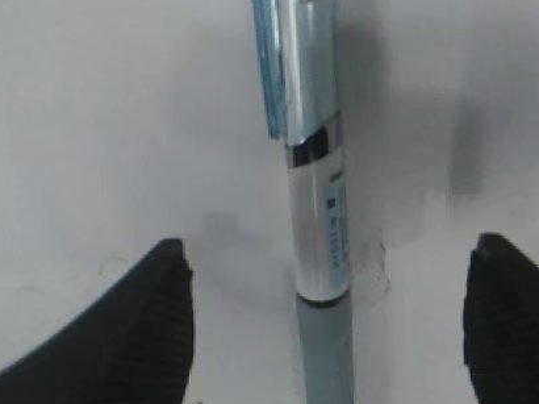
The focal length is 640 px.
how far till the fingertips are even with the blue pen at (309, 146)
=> 1.3 cm
